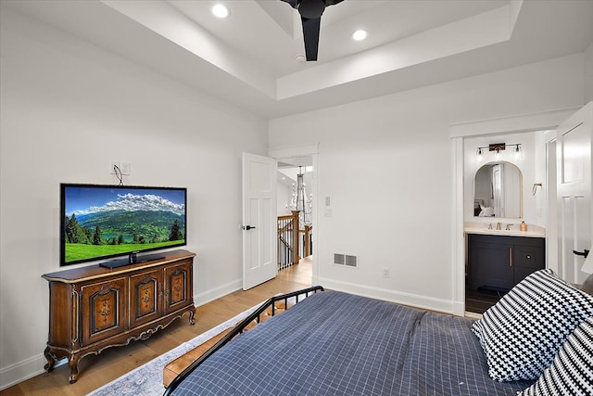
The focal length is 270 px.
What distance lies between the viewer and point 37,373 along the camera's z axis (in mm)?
2064

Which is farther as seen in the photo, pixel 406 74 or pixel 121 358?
pixel 406 74

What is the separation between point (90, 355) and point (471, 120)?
14.2 feet

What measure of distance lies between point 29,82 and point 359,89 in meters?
3.10

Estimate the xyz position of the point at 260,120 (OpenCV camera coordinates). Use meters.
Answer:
(-0.58, -1.26, 4.41)

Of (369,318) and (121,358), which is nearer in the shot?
(369,318)

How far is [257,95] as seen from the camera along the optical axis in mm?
3533

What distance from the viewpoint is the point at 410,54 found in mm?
2736

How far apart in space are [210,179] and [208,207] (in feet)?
1.19

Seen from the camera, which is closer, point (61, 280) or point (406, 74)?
point (61, 280)

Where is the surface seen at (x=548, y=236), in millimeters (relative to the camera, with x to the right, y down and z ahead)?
(2873, 444, 3105)

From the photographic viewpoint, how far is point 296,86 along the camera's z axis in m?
3.52

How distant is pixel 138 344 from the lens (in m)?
2.48

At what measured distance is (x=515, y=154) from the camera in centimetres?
413

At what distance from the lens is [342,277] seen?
386cm

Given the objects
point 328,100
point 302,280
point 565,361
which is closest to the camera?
point 565,361

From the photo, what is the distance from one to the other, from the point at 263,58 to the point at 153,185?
1.90 m

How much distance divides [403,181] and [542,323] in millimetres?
2508

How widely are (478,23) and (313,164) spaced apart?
241 cm

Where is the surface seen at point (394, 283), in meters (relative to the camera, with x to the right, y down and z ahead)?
(1.25, 1.09, 3.48)

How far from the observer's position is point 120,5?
200 cm

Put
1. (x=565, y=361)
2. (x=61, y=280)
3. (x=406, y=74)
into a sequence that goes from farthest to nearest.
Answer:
(x=406, y=74)
(x=61, y=280)
(x=565, y=361)

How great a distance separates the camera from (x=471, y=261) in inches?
153
